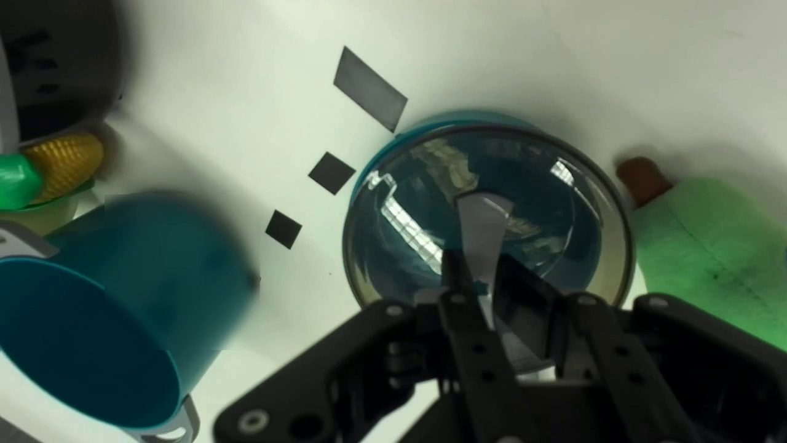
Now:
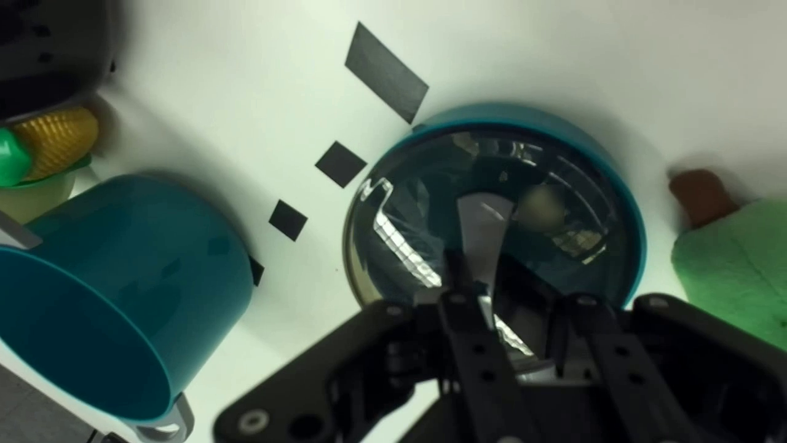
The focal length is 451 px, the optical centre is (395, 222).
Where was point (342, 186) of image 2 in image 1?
[333, 193]
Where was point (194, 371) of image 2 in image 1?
[199, 374]
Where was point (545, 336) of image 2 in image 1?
on the gripper
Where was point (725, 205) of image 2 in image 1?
[662, 185]
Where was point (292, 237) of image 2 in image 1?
[288, 245]
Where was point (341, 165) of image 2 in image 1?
[332, 173]
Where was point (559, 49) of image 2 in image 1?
[515, 61]
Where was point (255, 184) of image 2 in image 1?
[251, 197]
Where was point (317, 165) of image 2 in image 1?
[310, 175]
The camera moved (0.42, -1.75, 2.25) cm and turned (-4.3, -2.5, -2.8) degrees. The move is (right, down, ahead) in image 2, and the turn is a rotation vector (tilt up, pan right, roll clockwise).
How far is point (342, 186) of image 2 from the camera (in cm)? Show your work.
Same point in image 1: (333, 193)
Lens distortion: small
Corrected for the turn = (333, 193) rotated by (4.3, 2.5, 2.8) degrees = (355, 156)
Shift in y = 156 − 186 = -30 px
Pixels from centre = 156 − 222 = -66 px
Depth = (focal length × move down − pixels from centre × move ahead) / shift = (451 × (-1.75) − (-66) × 2.25) / (-30) = (-789.25 − (-148.5)) / (-30) = -640.75 / (-30) = 21.4 cm
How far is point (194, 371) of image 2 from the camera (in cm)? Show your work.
Same point in image 1: (199, 374)
Lens distortion: small
Corrected for the turn = (199, 374) rotated by (4.3, 2.5, 2.8) degrees = (220, 326)
Shift in y = 326 − 371 = -45 px
Pixels from centre = 326 − 222 = 104 px
Depth = (focal length × move down − pixels from centre × move ahead) / shift = (451 × (-1.75) − 104 × 2.25) / (-45) = (-789.25 − 234) / (-45) = -1023.25 / (-45) = 22.7 cm
